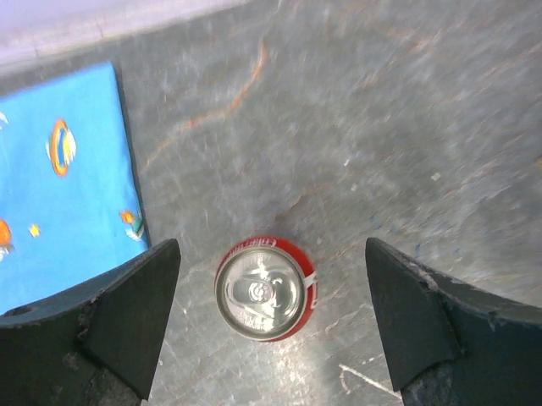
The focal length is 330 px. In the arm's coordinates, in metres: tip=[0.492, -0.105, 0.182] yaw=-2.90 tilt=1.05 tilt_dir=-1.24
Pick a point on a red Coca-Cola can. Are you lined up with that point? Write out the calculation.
Red Coca-Cola can: at (266, 282)
Spot straight below the gripper: (284, 247)
Offset right in the image ≈ -0.010 m
Offset up in the image ≈ -0.020 m
Image right, in the arm's axes = (cos(yaw), sin(yaw)) = (cos(-2.90), sin(-2.90)) = (-0.971, -0.239)
Image up, in the arm's axes = (-sin(yaw), cos(yaw)) = (0.239, -0.971)
Move = offset right × image right + offset up × image up = -0.010 × (-0.971, -0.239) + (-0.020) × (0.239, -0.971) = (0.005, 0.022) m
New position = tip + move = (0.492, -0.105) + (0.005, 0.022) = (0.497, -0.083) m
Length of the move = √(0.005² + 0.022²) = 0.023 m
Lined up (within 0.02 m)? 0.023 ≥ 0.02, so no
